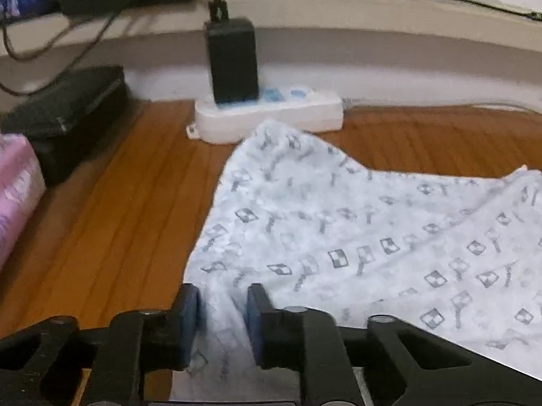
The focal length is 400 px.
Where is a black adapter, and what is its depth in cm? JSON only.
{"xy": [232, 61], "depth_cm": 30.7}
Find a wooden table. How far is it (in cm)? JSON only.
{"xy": [116, 205], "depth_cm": 27.6}
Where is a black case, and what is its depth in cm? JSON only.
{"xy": [73, 120], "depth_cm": 28.6}
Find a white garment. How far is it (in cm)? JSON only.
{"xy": [427, 238], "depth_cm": 18.3}
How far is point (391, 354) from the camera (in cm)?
7.3
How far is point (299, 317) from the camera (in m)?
0.101
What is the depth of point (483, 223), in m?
0.176
